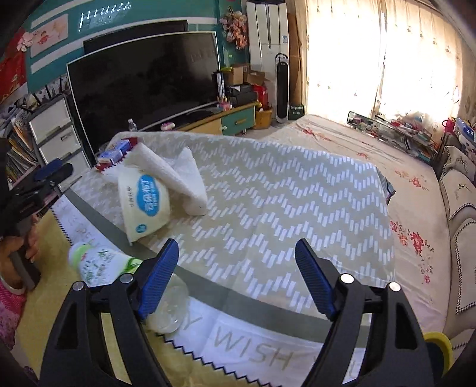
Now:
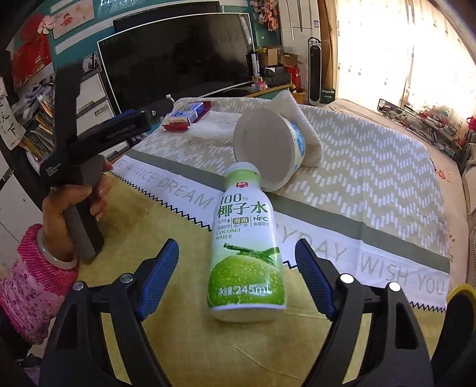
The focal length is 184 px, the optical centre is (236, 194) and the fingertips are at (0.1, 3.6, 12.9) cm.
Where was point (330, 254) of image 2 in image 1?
[181, 321]
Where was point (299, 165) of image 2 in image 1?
[157, 220]
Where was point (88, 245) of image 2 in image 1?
[29, 279]
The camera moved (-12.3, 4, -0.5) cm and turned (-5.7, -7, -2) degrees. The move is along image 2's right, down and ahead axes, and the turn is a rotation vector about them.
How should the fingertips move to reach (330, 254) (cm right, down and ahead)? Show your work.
In image 1: (181, 321)
Lens distortion: too large to triangulate
Estimated depth: about 14.8 cm
Right of the camera: about 8.8 cm
Down from the camera: about 5.5 cm
Offset = (right, down, depth) - fingertips = (8.8, 5.5, 14.8) - (0.1, 3.6, 12.9) = (8.7, 1.9, 1.9) cm
Between the fingers? no
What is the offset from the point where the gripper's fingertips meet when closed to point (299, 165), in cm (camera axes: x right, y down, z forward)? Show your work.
In image 1: (157, 220)
Lens distortion: small
Without the rotation = (157, 220) rotated by (5.7, 7, 2) degrees = (182, 199)
Disparity in x = 182 - 299 = -117 px
Pixels from centre = 182 - 236 = -54 px
Depth = (focal length * move right - pixels from centre * move ahead) / disparity = (184 * (-12.3) - (-54) * (-0.5)) / (-117) = (-2263.2 - 27) / (-117) = -2290.2 / (-117) = 19.6 cm
Right of the camera: about 7.1 cm
Down from the camera: about -3.3 cm
Offset = (right, down, depth) - fingertips = (7.1, -3.3, 19.6) - (0.1, 3.6, 12.9) = (7.0, -6.9, 6.7) cm
Between the fingers? no
